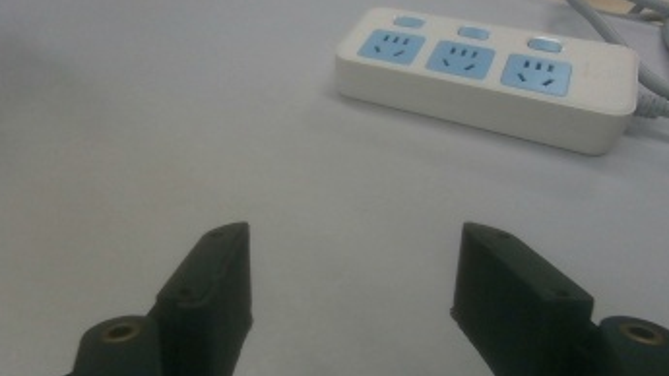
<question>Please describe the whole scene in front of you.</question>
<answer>A white power strip with three light blue outlet panels, each with a blue button beside it, lies on a plain, pale grey surface toward the upper right. A grey cable runs from its right end near the edge of the view. Two dark gripper fingers show at the bottom, and the rest of the surface is mostly empty.</answer>
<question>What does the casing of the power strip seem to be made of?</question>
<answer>Hard white plastic</answer>
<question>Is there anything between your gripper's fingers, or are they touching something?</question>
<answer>No, the fingers are open and don't appear to be holding or touching anything.</answer>
